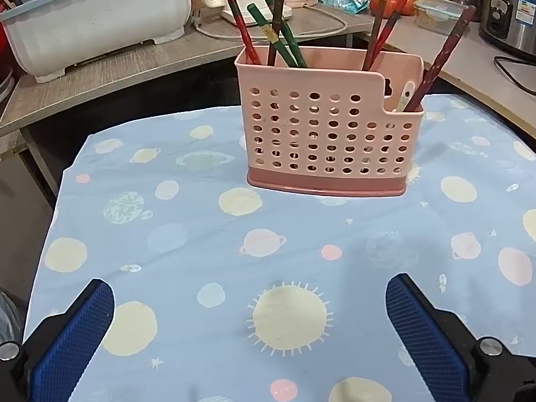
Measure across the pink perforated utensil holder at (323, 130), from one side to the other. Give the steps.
Actual size ≈ 16.1 cm
Edges: (326, 195), (330, 47)
Size in pixels = √((330 - 326)² + (195 - 47)²) = 148 px
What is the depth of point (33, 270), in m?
0.76
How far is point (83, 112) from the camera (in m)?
0.61
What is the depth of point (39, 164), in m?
0.60
